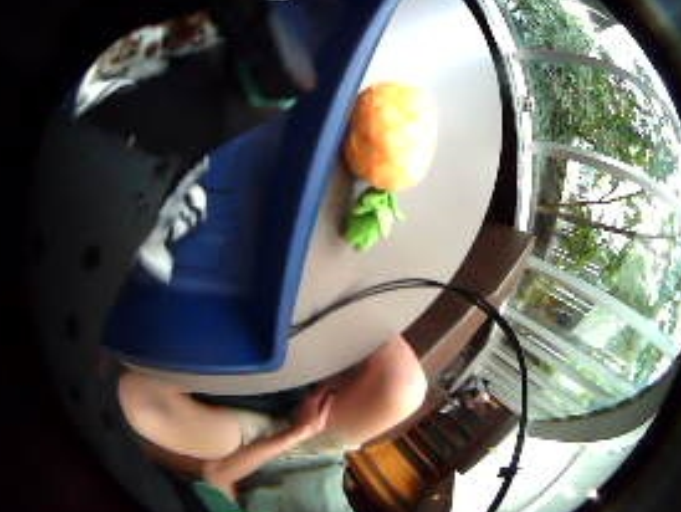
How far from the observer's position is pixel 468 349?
263.7 centimetres

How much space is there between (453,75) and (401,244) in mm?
307

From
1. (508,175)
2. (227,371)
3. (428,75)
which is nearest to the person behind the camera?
(227,371)

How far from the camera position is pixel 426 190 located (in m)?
0.26

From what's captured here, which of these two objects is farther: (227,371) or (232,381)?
(232,381)

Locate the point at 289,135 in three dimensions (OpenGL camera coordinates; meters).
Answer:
(-0.045, 0.098, -0.135)

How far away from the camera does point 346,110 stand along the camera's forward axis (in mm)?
85

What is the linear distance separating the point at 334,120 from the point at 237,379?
0.35m

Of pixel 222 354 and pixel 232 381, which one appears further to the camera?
pixel 232 381

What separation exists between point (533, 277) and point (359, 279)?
2382mm

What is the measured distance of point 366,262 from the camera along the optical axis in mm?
261

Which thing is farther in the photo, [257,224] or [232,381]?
[232,381]

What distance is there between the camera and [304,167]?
0.325 feet

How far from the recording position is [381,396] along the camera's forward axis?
0.967ft

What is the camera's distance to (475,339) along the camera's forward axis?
2.66 metres

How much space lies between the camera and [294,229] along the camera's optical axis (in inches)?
4.10

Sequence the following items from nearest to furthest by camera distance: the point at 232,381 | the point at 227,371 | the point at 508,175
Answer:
the point at 227,371
the point at 232,381
the point at 508,175

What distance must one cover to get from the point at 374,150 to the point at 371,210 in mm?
57

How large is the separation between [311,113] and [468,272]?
3.551 ft

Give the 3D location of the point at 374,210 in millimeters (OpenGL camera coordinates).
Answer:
(31, 43, -168)

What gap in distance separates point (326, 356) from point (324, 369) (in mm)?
35

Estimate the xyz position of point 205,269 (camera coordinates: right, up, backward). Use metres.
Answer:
(-0.136, -0.017, -0.168)

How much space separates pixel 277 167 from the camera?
0.15 metres
